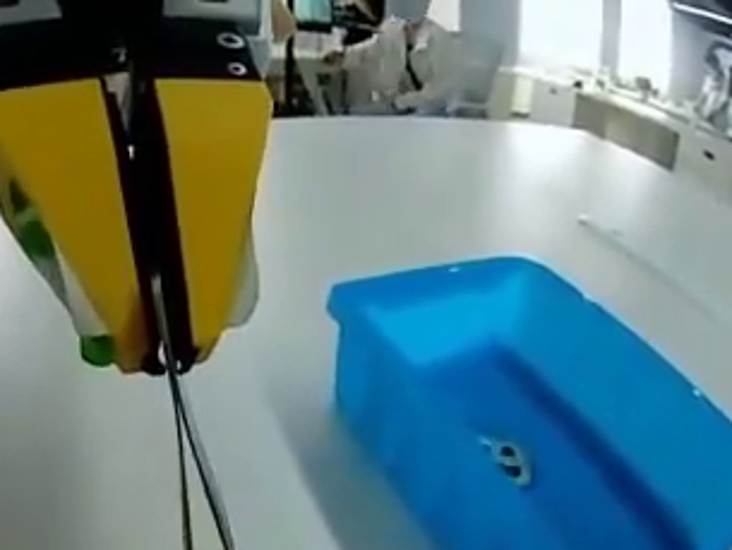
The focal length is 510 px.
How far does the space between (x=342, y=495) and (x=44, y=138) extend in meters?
0.16

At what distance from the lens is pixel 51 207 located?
68 millimetres

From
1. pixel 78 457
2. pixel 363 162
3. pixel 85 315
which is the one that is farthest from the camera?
pixel 363 162

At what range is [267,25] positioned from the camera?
112 millimetres

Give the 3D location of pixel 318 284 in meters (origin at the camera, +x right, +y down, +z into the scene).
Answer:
(-0.030, 0.006, 0.312)

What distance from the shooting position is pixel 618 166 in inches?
31.90

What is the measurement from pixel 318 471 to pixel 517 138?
0.79 meters

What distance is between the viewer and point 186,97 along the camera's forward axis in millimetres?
87

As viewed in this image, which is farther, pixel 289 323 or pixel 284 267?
pixel 284 267

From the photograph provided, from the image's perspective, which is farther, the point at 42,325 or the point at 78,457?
the point at 42,325

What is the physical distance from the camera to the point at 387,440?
0.597 feet

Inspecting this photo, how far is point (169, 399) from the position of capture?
0.677 feet

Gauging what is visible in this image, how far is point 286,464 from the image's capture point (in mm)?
185

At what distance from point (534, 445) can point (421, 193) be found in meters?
0.33

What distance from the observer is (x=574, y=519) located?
175mm

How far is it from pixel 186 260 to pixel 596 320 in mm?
203

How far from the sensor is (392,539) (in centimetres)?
16.2

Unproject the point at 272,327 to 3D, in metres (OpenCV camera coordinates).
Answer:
(-0.050, 0.028, 0.267)

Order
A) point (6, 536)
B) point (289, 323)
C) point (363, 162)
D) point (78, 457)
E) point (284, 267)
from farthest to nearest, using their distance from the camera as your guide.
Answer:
point (363, 162)
point (284, 267)
point (289, 323)
point (78, 457)
point (6, 536)

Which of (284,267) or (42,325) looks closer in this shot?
(42,325)

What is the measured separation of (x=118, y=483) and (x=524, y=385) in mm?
194

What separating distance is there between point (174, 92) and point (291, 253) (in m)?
0.26

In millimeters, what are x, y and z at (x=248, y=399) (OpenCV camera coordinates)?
(-51, 55, 214)
